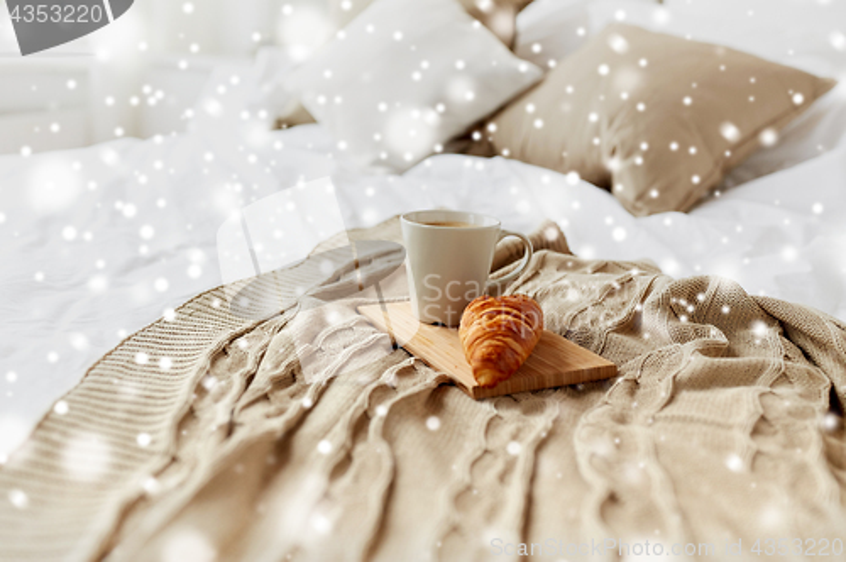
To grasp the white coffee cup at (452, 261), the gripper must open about 10.7 centimetres.
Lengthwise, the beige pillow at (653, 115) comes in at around 52.6 centimetres.
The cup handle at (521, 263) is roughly 3.9 centimetres across.
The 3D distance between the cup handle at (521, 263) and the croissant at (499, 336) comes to 19.4 centimetres.
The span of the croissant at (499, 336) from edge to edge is 6.6 centimetres.
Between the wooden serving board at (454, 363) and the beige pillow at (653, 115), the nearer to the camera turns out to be the wooden serving board.
